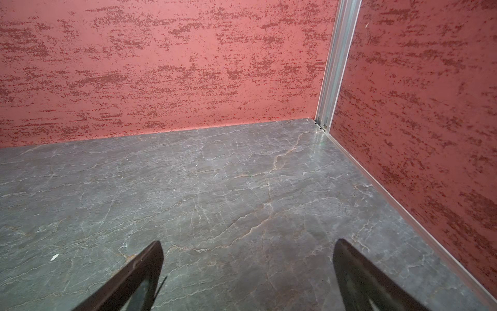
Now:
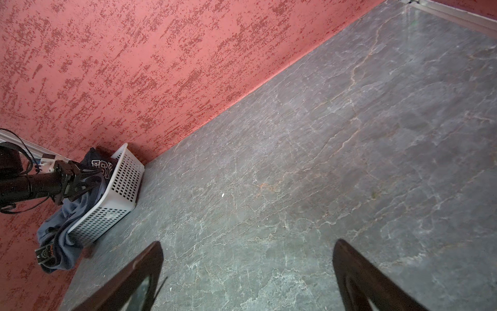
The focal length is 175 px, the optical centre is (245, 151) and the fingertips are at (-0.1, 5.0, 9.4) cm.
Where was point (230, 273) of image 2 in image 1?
out of view
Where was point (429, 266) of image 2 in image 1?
out of view
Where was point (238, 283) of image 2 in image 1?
out of view
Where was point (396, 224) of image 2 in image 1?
out of view
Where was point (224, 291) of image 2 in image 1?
out of view
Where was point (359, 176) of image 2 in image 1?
[258, 279]
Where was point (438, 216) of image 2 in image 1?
out of view
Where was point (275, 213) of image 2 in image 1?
out of view
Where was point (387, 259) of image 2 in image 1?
out of view
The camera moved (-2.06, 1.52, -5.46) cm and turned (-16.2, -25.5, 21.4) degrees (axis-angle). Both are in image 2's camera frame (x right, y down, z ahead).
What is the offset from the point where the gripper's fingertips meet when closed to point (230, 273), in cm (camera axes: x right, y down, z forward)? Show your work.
In image 1: out of view, so can't triangulate
Depth ≈ 26.9 cm
Right of the camera ≈ -2.3 cm
Down from the camera ≈ 17.5 cm
Offset = (right, down, depth) - fingertips = (-2.3, 17.5, 26.9) - (-0.1, 5.0, 9.4) = (-2.2, 12.5, 17.5) cm
Between the fingers? no
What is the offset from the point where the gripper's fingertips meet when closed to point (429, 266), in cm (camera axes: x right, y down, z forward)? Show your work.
In image 1: out of view, so can't triangulate
Depth ≈ 16.0 cm
Right of the camera ≈ 16.9 cm
Down from the camera ≈ 9.9 cm
Offset = (right, down, depth) - fingertips = (16.9, 9.9, 16.0) - (-0.1, 5.0, 9.4) = (17.0, 4.9, 6.6) cm
Between the fingers? no
